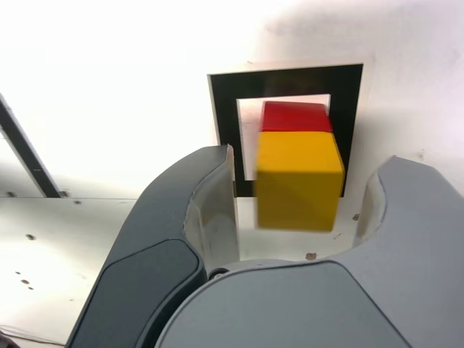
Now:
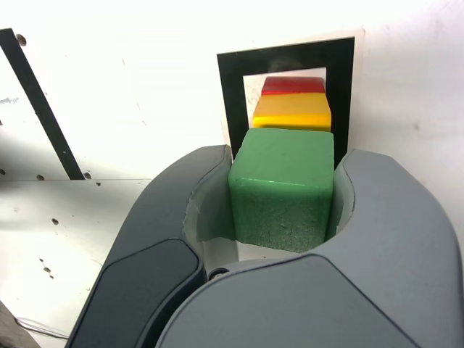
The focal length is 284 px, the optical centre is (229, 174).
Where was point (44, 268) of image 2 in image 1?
[22, 280]
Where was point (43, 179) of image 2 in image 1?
[14, 196]
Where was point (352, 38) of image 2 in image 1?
[360, 65]
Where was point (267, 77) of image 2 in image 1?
[265, 102]
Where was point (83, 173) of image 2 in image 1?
[60, 191]
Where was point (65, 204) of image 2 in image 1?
[42, 221]
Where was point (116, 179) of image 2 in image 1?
[97, 198]
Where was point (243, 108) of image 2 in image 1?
[237, 132]
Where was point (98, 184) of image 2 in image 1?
[78, 203]
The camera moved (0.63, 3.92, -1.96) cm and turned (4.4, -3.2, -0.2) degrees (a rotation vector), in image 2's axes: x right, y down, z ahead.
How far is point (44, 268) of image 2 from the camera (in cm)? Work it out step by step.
In image 1: (22, 280)
Lens distortion: small
With the camera's turn undone = (22, 280) rotated by (-4.4, 3.2, 0.2) degrees = (39, 300)
Disparity in y = 300 - 268 = 32 px
Pixels from centre = 300 - 174 = 126 px
Depth = (focal length × move down - pixels from centre × move ahead) / disparity = (284 × 3.92 - 126 × (-1.96)) / 32 = (1113.28 - (-246.96)) / 32 = 1360.24 / 32 = 42.5 cm
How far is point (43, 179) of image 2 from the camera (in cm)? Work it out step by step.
In image 1: (14, 196)
Lens distortion: small
With the camera's turn undone = (14, 196) rotated by (-4.4, 3.2, 0.2) degrees = (36, 216)
Disparity in y = 216 - 179 = 37 px
Pixels from centre = 216 - 174 = 42 px
Depth = (focal length × move down - pixels from centre × move ahead) / disparity = (284 × 3.92 - 42 × (-1.96)) / 37 = (1113.28 - (-82.32)) / 37 = 1195.6 / 37 = 32.3 cm
